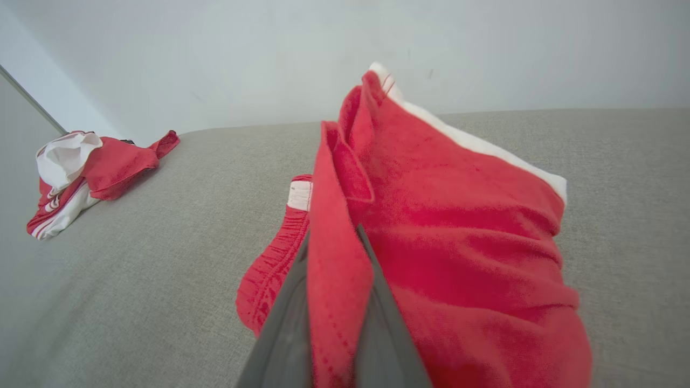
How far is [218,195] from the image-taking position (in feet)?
1.019

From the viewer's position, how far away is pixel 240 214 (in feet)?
0.890

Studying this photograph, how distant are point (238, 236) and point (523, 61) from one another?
0.449 m

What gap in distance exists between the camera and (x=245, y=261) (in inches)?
8.83

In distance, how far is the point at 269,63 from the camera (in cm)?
53.3

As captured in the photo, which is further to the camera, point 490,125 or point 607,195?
point 490,125

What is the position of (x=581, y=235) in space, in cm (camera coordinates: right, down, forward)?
(14.5, 1.3, 15.9)

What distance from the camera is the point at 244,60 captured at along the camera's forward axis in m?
0.549

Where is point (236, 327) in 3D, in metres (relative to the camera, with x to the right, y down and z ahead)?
(-0.078, 0.080, 0.186)

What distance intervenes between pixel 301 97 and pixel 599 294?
1.850ft

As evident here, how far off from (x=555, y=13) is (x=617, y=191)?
0.297 metres

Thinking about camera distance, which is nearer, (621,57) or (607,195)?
(607,195)

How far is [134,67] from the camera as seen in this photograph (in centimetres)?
68.9

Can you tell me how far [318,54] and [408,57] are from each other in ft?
0.542

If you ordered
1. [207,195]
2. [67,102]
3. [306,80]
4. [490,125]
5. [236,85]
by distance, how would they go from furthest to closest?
[67,102] > [236,85] > [306,80] > [207,195] > [490,125]

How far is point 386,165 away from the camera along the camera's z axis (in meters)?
0.151

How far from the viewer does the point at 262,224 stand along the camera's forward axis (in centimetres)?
25.1

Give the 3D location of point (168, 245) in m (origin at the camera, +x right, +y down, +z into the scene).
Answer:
(-0.186, 0.032, 0.273)

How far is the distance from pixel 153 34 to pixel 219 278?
0.689 meters

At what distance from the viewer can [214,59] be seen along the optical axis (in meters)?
0.574

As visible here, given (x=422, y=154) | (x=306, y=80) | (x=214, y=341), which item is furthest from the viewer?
(x=306, y=80)

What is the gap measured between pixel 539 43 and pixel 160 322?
54.7 cm

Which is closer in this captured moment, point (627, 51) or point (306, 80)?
point (627, 51)
